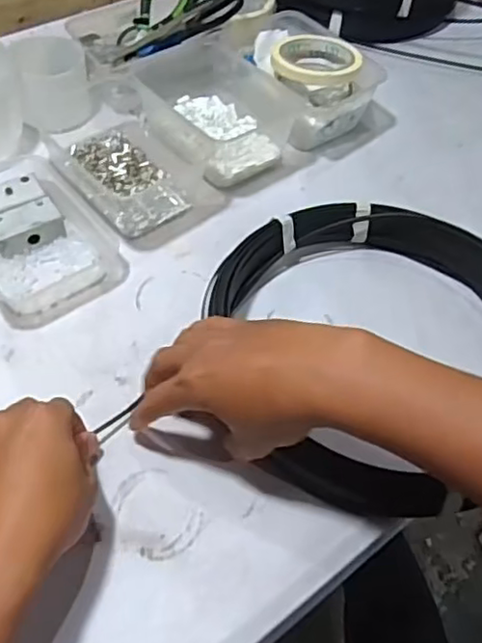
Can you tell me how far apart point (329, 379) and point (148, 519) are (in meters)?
0.17

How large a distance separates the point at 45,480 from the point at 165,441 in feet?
0.42

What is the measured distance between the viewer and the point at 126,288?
566 millimetres

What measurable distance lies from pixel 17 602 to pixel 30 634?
86mm

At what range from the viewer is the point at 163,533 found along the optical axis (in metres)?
0.44

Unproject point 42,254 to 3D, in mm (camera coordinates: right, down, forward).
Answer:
(-185, -62, 578)

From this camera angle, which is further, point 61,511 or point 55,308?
point 55,308

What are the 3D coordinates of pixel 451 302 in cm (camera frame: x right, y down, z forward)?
(18.4, -1.8, 56.1)

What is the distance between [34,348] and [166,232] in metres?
0.17

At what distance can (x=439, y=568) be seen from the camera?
116.7cm

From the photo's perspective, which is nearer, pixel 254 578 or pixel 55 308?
pixel 254 578

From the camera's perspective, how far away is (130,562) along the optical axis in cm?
42.3

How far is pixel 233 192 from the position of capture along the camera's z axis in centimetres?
65.5

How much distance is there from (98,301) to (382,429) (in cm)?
29.8

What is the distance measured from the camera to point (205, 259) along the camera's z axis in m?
0.59

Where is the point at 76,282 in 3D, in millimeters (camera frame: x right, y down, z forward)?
(-149, -35, 566)

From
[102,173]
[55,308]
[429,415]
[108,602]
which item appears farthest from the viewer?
[102,173]

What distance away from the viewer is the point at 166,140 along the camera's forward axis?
0.69m

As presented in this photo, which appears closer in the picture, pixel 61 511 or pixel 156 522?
pixel 61 511

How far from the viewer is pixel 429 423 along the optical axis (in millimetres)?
347

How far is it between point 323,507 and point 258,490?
0.05 m

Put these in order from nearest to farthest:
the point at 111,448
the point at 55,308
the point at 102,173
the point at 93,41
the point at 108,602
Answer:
the point at 108,602 < the point at 111,448 < the point at 55,308 < the point at 102,173 < the point at 93,41

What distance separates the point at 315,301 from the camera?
0.57m
